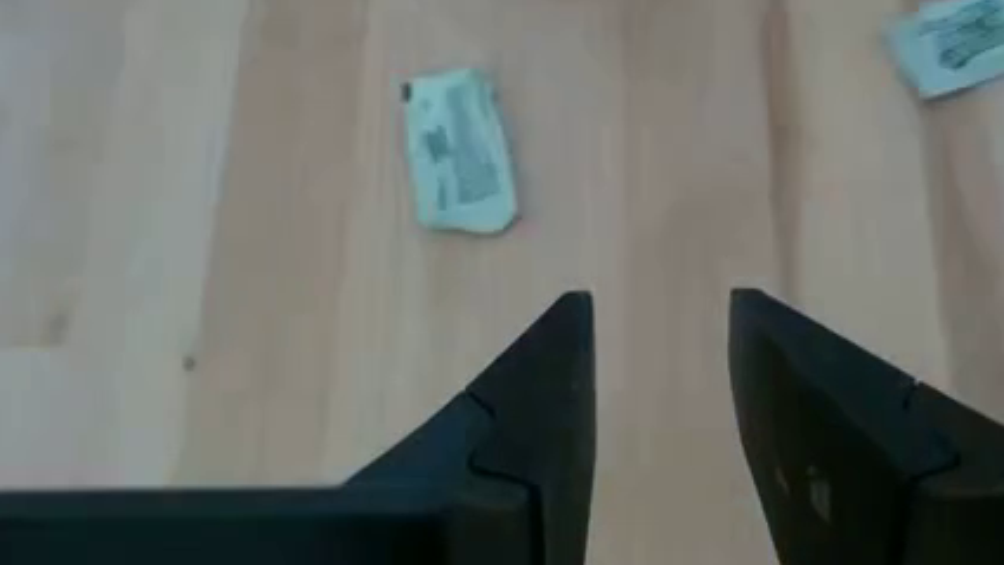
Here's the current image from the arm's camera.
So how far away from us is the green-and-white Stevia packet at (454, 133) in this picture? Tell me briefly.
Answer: From the viewpoint of this photo, the green-and-white Stevia packet at (454, 133) is 25.7cm away.
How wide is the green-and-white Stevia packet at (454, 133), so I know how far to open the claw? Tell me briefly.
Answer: The breadth of the green-and-white Stevia packet at (454, 133) is about 3.4cm.
